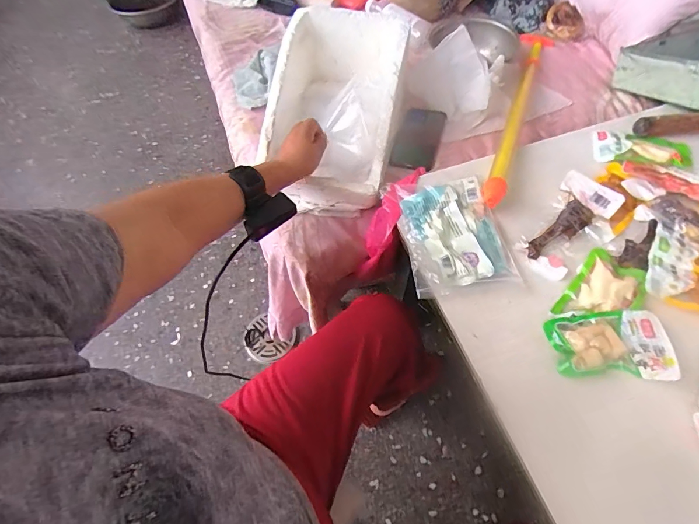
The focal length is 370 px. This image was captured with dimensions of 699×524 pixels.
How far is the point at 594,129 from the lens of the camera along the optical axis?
2.105ft

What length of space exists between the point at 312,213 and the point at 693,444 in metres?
0.55

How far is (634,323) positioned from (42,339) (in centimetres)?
56.5

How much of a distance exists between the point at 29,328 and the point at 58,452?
0.06 meters

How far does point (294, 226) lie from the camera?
618 millimetres

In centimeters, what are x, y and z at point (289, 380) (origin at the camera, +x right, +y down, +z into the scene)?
(-7.9, 15.6, 48.7)

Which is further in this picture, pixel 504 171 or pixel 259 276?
pixel 259 276

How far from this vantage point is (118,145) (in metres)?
1.36

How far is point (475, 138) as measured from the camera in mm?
690

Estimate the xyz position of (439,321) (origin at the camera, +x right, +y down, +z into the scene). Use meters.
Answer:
(0.229, 0.151, 0.944)

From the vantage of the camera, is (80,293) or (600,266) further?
(600,266)

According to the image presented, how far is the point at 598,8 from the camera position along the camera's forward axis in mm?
801

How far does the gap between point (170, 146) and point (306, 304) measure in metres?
0.99

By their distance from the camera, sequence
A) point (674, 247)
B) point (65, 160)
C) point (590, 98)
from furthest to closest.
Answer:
point (65, 160), point (590, 98), point (674, 247)

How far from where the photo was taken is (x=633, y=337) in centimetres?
43.7

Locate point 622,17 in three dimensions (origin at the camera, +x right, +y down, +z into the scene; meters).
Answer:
(0.561, -0.504, 0.761)

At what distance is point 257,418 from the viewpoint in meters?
0.46

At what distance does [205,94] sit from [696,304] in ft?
5.40

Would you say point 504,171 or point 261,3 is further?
point 261,3

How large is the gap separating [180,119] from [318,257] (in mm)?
1146

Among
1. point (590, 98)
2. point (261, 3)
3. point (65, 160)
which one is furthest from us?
point (65, 160)

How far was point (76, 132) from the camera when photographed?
4.756 ft

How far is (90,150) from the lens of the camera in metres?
1.40
